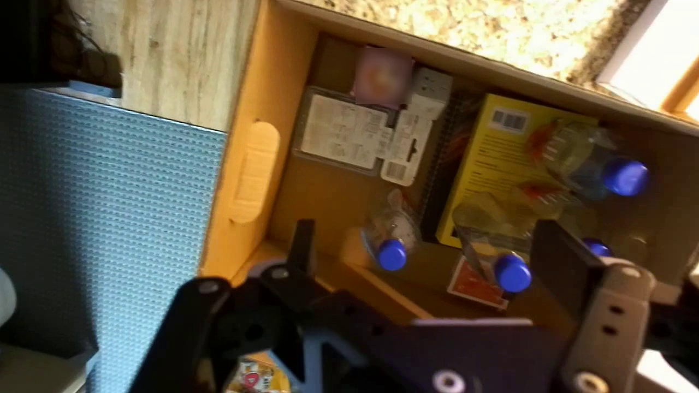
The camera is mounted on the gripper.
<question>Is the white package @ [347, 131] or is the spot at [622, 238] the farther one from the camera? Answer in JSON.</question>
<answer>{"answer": "white package @ [347, 131]"}</answer>
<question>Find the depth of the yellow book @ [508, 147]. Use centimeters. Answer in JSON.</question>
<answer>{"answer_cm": 51}</answer>
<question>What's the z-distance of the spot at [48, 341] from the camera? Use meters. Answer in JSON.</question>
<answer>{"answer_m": 1.79}</answer>
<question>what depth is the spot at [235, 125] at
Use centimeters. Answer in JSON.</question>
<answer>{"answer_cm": 31}</answer>
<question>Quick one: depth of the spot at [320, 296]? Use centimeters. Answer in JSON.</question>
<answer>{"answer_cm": 10}</answer>
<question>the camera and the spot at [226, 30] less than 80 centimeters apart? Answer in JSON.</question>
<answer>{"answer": false}</answer>
